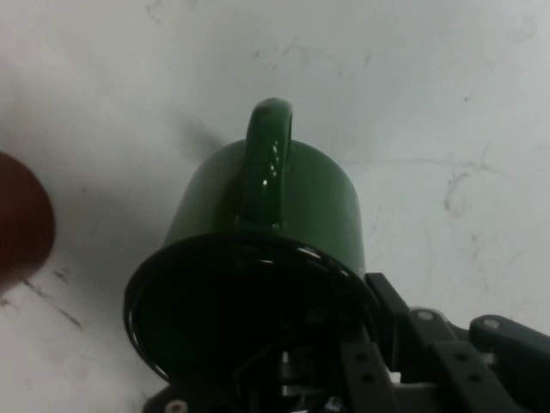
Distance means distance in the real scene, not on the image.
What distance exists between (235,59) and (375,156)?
0.094 m

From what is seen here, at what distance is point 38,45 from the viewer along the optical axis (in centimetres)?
30.1

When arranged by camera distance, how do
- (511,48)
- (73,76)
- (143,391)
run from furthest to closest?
(143,391)
(73,76)
(511,48)

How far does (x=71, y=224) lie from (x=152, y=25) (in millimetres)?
127

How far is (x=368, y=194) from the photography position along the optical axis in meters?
0.293

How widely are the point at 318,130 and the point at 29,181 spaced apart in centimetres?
17.2

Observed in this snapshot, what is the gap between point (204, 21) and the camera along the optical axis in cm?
28.6

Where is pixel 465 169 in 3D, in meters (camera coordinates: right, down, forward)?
(0.104, -0.020, 0.285)

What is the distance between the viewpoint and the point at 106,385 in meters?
0.335

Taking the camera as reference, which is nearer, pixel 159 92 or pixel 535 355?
pixel 535 355

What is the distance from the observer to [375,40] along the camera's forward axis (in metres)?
0.279

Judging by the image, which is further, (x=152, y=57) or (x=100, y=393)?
(x=100, y=393)

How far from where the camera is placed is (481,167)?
28.4 centimetres

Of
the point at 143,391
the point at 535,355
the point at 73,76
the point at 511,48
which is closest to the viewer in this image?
the point at 535,355

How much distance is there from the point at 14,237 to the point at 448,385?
0.822 ft

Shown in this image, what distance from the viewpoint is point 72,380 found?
33.7 cm

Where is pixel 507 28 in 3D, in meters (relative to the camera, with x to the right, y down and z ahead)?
(0.120, -0.092, 0.272)

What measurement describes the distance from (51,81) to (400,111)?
19.9 centimetres

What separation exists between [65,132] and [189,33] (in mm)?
94

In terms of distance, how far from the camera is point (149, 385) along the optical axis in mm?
331

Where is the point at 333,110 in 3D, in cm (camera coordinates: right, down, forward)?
(3.2, -5.3, 28.7)

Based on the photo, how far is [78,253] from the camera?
320mm

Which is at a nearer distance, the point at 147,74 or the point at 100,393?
the point at 147,74
